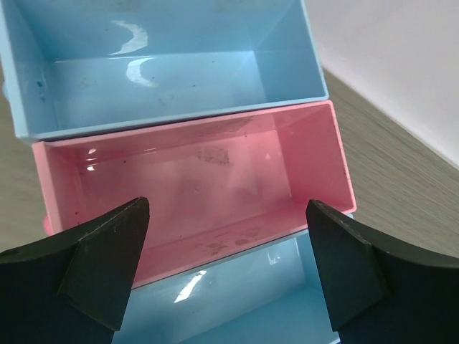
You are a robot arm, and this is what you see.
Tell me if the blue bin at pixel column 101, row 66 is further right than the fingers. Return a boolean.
False
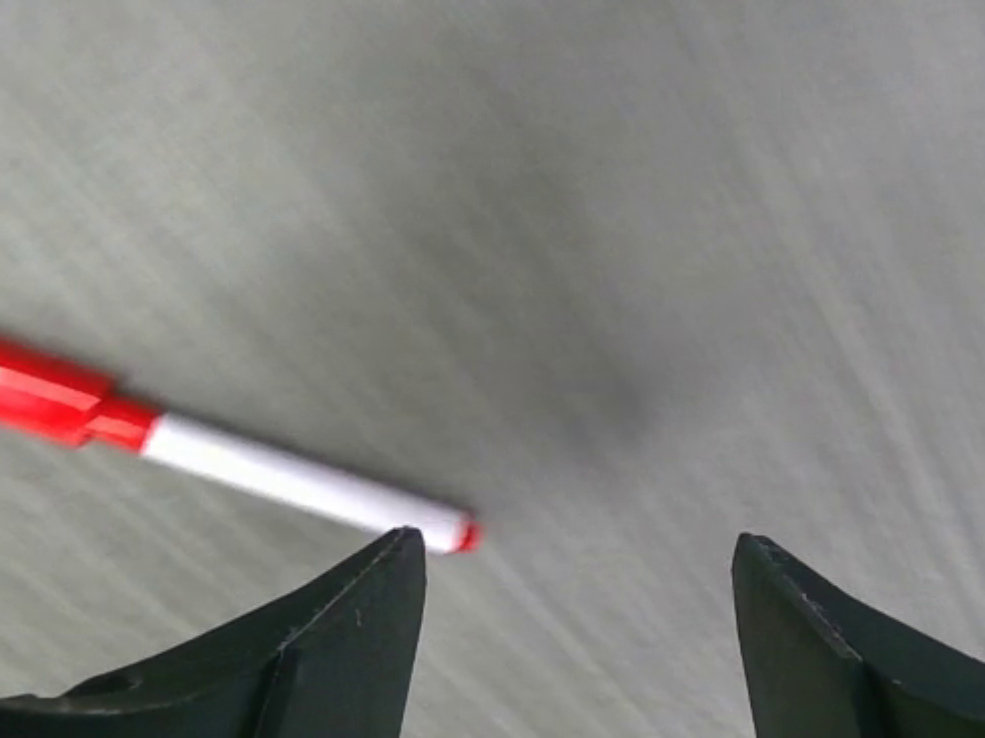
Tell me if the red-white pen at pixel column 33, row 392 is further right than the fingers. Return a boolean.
False
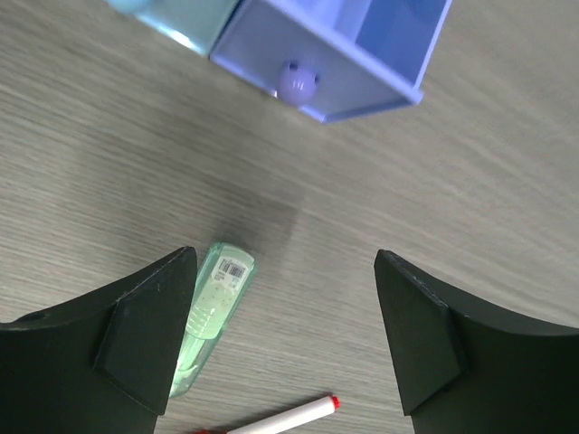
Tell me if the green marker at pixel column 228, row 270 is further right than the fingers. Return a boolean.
False
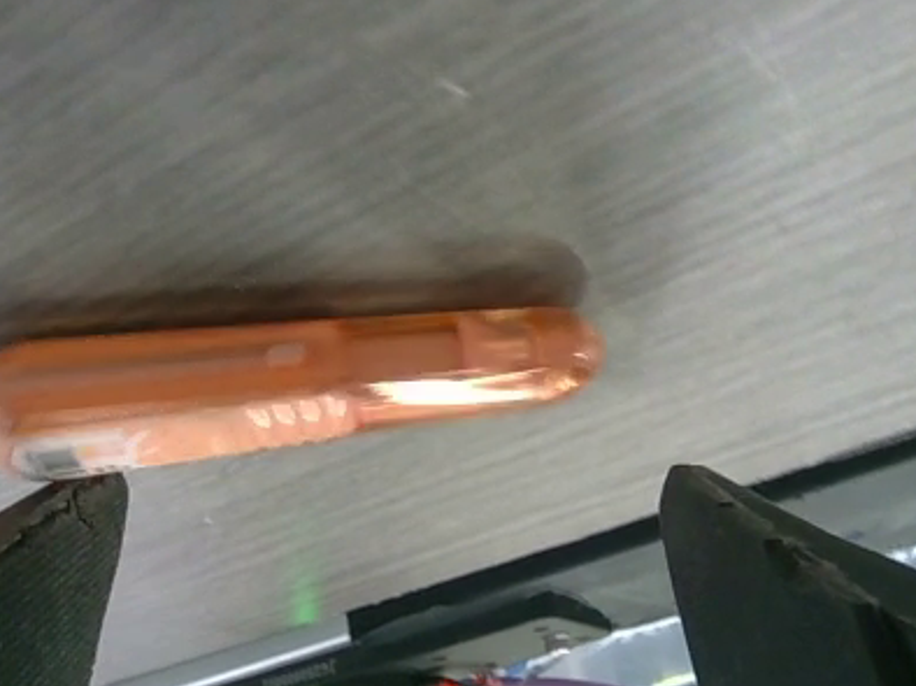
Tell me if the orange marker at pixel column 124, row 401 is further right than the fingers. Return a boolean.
False
